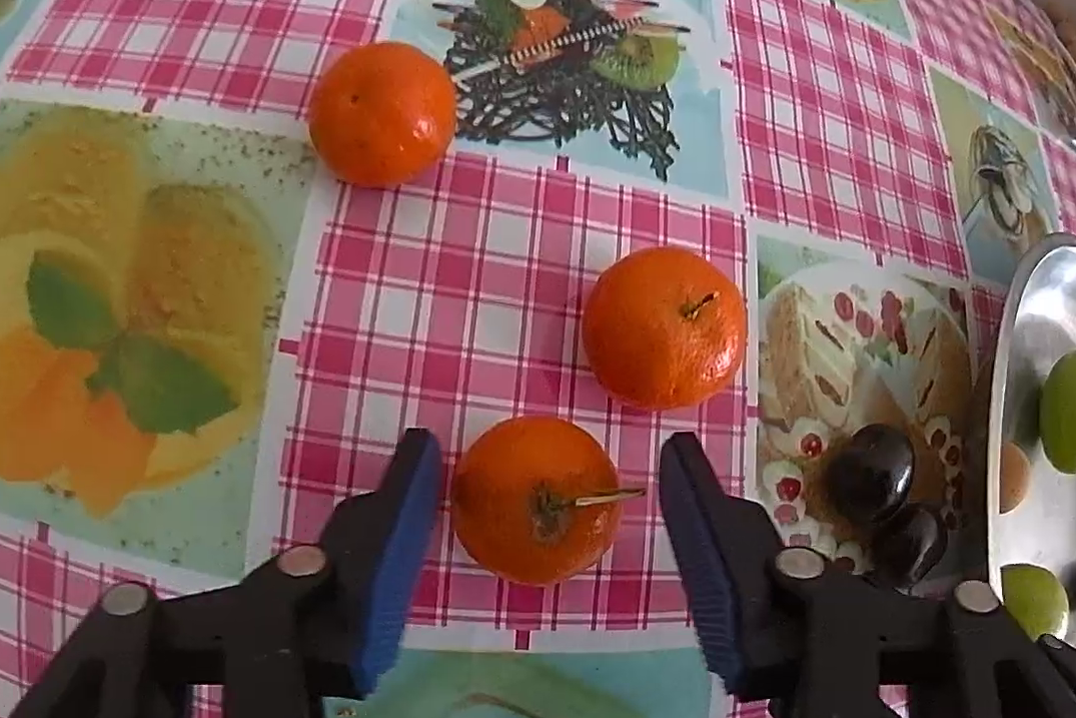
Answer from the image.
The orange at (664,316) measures 4.0 cm across.
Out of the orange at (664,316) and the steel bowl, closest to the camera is the orange.
